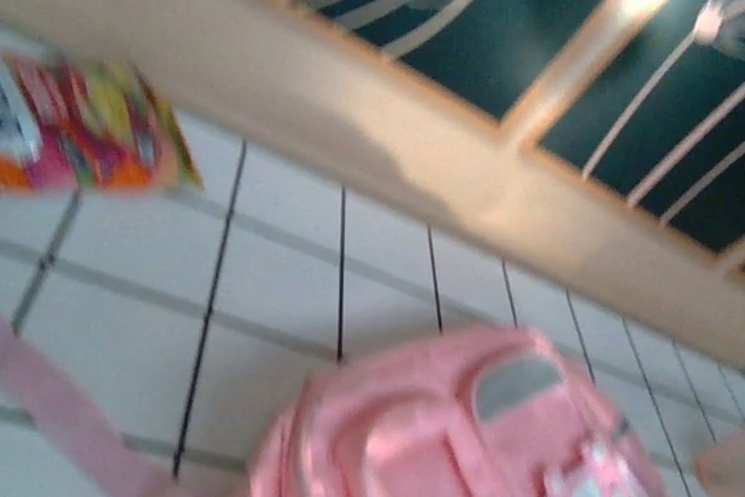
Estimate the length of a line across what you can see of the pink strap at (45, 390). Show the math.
Actual size ≈ 2.6 cm
Opposite edges: (27, 411), (63, 372)
Apparent size = √((63 - 27)² + (411 - 372)²) = 53 px
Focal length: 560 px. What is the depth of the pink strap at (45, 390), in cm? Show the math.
Depth = focal length · actual size / apparent size = 560 · 2.6 / 53 = 27.5 cm
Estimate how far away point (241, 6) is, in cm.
44.6
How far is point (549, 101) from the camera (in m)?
0.520
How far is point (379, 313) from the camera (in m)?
0.468
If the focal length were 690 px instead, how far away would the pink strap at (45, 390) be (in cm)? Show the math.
Depth = focal length · actual size / apparent size = 690 · 2.6 / 53 = 33.8 cm
